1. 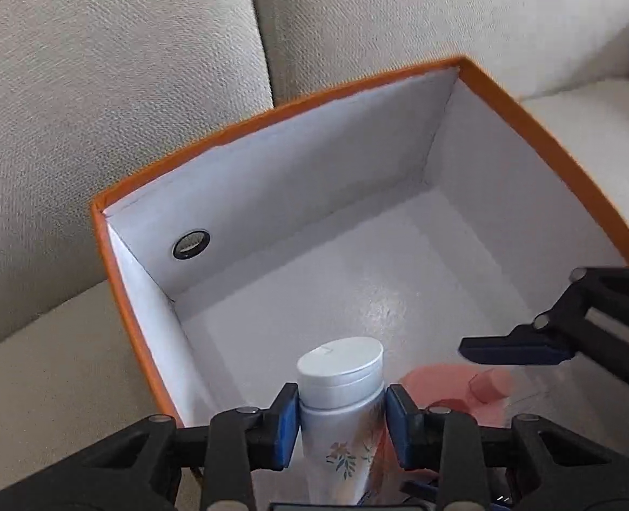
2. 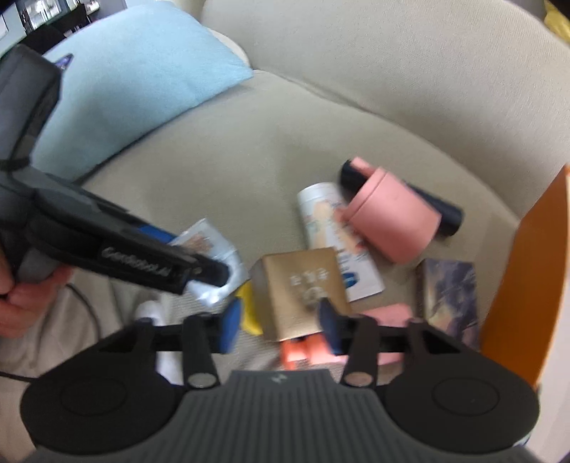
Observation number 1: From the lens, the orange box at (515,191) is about 22.1 centimetres away.
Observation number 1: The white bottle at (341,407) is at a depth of 11.9 centimetres.
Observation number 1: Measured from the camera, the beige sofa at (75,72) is 20.1 centimetres away.
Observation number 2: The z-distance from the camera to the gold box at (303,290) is 18.1 centimetres.
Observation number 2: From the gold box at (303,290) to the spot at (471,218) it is 22.5 centimetres.
